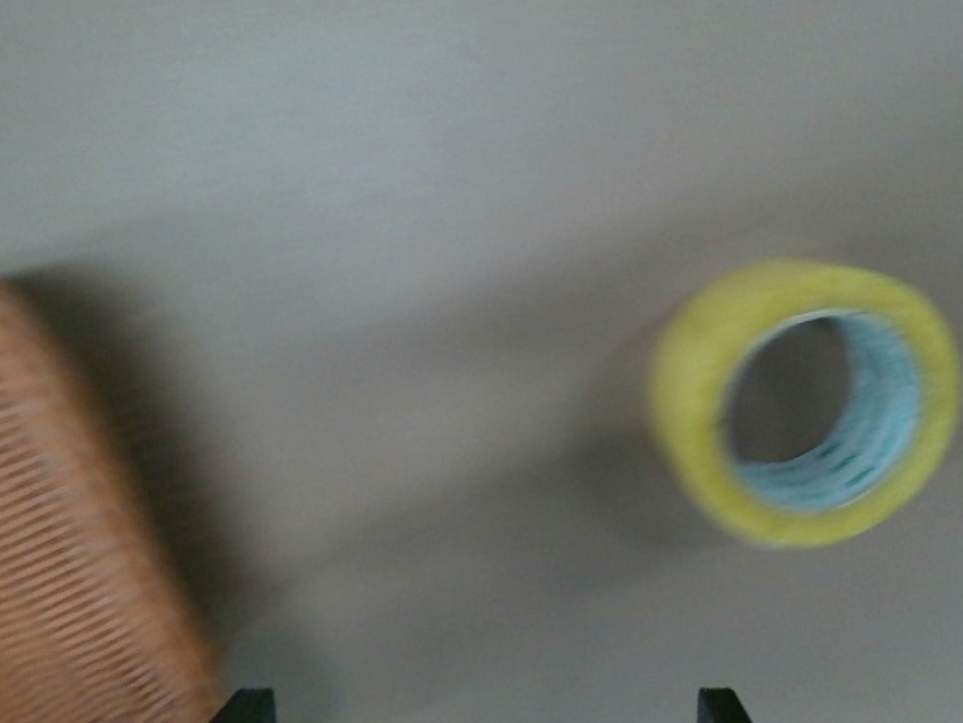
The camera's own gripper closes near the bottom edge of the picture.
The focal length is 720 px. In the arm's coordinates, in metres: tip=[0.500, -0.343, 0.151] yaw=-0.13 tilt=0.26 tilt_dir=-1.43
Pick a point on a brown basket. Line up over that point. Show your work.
Brown basket: pixel (74, 674)
Spot straight below the gripper: (482, 457)
Offset right in the picture ≈ -0.191 m
Offset up in the picture ≈ -0.097 m
Picture right, in the arm's axes = (cos(yaw), sin(yaw)) = (cos(-0.13), sin(-0.13)) = (0.992, -0.130)
Picture up, in the arm's axes = (-sin(yaw), cos(yaw)) = (0.130, 0.992)
Move = offset right · picture right + offset up · picture up = -0.191 · (0.992, -0.130) + (-0.097) · (0.130, 0.992) = (-0.202, -0.071) m
Goal = tip + move = (0.500, -0.343) + (-0.202, -0.071) = (0.298, -0.414) m
Distance to move = √((-0.202)² + (-0.071)²) = 0.214 m
Lined up already (within 0.02 m)? 0.214 ≥ 0.02, so no
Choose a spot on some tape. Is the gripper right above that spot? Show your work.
Tape: pixel (816, 498)
Spot straight below the gripper: (482, 457)
Offset right in the picture ≈ 0.137 m
Offset up in the picture ≈ -0.012 m
Picture right, in the arm's axes = (cos(yaw), sin(yaw)) = (cos(-0.13), sin(-0.13)) = (0.992, -0.130)
Picture up, in the arm's axes = (-sin(yaw), cos(yaw)) = (0.130, 0.992)
Move = offset right · picture right + offset up · picture up = 0.137 · (0.992, -0.130) + (-0.012) · (0.130, 0.992) = (0.134, -0.030) m
Goal = tip + move = (0.500, -0.343) + (0.134, -0.030) = (0.634, -0.373) m
Distance to move = √(0.134² + (-0.030)²) = 0.137 m
Lined up (within 0.02 m)? 0.137 ≥ 0.02, so no
